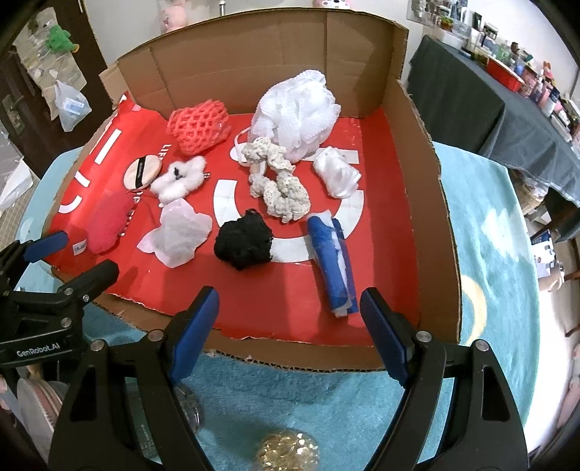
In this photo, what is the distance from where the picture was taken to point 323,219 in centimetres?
15.5

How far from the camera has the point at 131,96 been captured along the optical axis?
8.84 inches

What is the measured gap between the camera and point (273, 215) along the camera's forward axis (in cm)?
17.7

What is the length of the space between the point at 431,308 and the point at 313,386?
94 mm

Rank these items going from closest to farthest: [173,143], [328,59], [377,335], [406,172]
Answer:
1. [377,335]
2. [406,172]
3. [328,59]
4. [173,143]

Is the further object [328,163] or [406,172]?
[328,163]

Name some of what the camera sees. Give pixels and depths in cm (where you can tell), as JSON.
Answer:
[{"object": "white bath pouf", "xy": [297, 112], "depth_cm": 17.4}, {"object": "black scrunchie", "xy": [244, 240], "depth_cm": 14.6}, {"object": "powder puff", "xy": [141, 171], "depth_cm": 21.5}, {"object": "orange net sponge", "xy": [199, 124]}, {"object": "cardboard box", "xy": [427, 202], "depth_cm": 12.2}, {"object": "blue roll", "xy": [333, 267], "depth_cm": 14.5}]

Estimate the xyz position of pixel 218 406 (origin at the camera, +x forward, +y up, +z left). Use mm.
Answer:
(121, -129, 51)

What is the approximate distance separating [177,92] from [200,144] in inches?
4.71

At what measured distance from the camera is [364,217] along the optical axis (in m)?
0.183

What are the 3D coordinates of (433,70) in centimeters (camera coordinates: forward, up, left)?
(57.7, 64.8, -58.4)

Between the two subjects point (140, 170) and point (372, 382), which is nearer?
point (372, 382)

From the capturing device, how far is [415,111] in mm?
136

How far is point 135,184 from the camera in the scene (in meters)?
0.206

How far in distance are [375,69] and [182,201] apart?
0.781 feet

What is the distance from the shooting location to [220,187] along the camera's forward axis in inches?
8.01

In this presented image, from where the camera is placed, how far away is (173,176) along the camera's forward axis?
0.204 meters

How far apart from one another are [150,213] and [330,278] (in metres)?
0.184
